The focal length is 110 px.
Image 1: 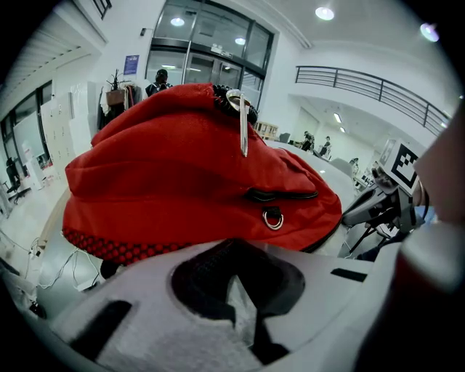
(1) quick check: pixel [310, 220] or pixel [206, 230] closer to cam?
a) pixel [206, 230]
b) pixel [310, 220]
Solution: a)
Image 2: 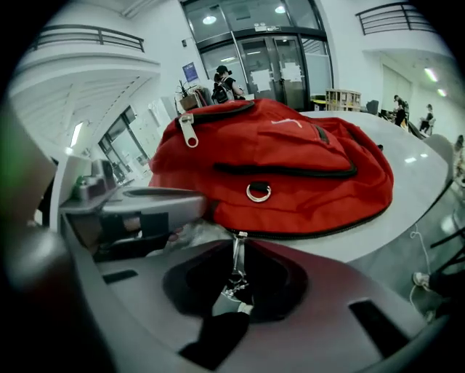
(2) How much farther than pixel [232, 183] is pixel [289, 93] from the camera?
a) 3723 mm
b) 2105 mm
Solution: b)
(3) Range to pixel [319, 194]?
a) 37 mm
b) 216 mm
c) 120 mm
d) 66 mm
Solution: c)
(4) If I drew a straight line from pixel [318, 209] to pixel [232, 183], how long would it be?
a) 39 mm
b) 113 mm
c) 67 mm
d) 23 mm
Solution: b)
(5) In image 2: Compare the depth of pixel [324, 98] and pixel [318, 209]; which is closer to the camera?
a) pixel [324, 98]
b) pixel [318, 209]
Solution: b)
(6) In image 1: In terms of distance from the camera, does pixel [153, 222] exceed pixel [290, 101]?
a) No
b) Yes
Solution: a)
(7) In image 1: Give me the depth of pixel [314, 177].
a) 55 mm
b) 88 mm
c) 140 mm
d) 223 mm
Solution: d)
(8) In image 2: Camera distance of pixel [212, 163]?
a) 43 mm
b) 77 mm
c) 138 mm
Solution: c)
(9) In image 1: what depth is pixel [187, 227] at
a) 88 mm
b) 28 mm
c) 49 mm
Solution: a)
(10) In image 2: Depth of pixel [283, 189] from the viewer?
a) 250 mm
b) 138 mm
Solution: b)
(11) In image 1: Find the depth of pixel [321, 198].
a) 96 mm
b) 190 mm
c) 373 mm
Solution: b)
